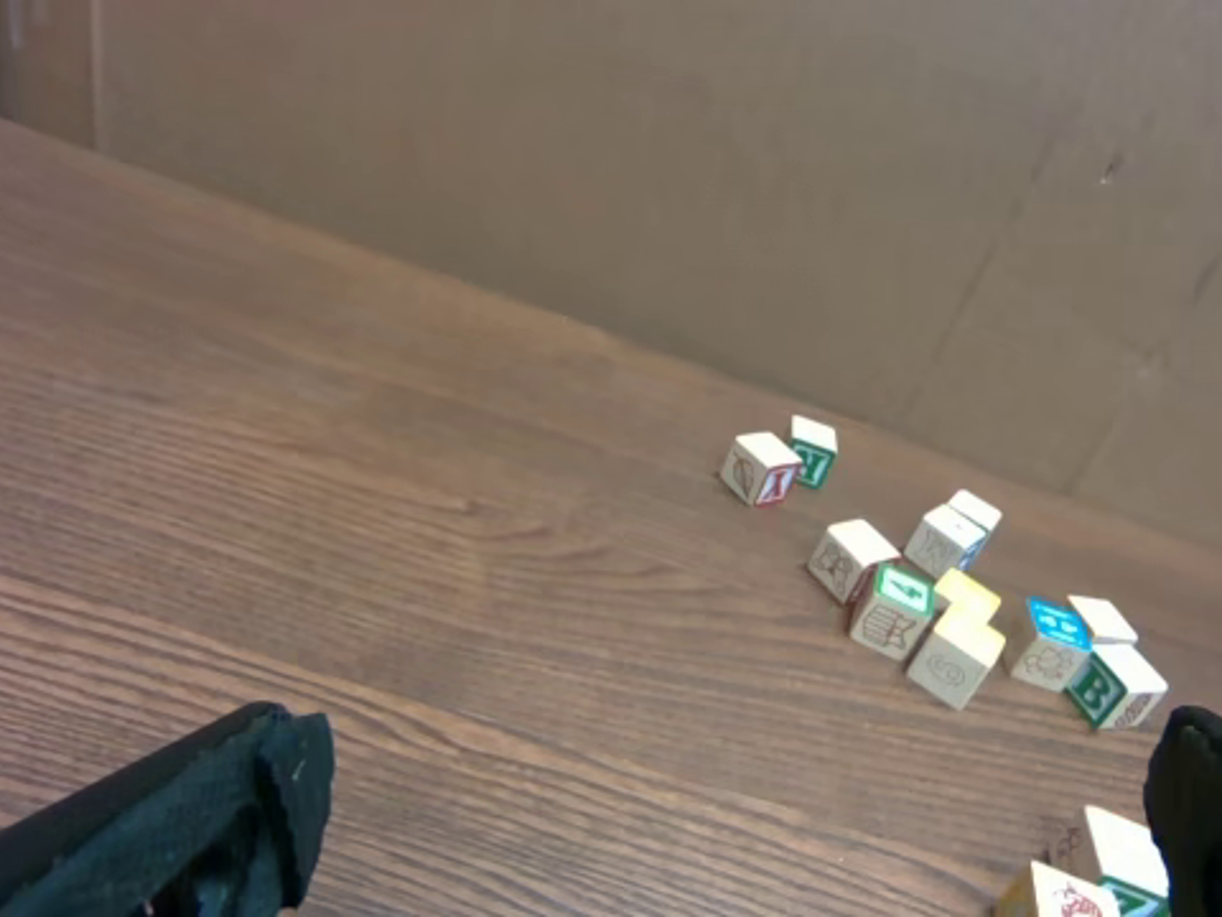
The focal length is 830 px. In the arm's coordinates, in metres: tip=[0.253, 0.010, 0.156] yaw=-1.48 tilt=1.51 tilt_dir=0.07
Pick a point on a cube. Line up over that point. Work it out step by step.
Cube: pixel (759, 469)
Going straight down, the gripper lands: below the picture
Error right in the picture: about 0.083 m
Error up in the picture: about 0.338 m
Picture right, in the arm's axes = (cos(yaw), sin(yaw)) = (cos(-1.48), sin(-1.48)) = (0.091, -0.996)
Picture up, in the arm's axes = (-sin(yaw), cos(yaw)) = (0.996, 0.091)
Move = error right * picture right + error up * picture up = 0.083 * (0.091, -0.996) + 0.338 * (0.996, 0.091) = (0.344, -0.052) m
New position = tip + move = (0.253, 0.010) + (0.344, -0.052) = (0.597, -0.042) m
Distance to move = sqrt(0.344^2 + (-0.052)^2) = 0.348 m
Lined up before moving (within 0.02 m)? 0.348 >= 0.02, so no
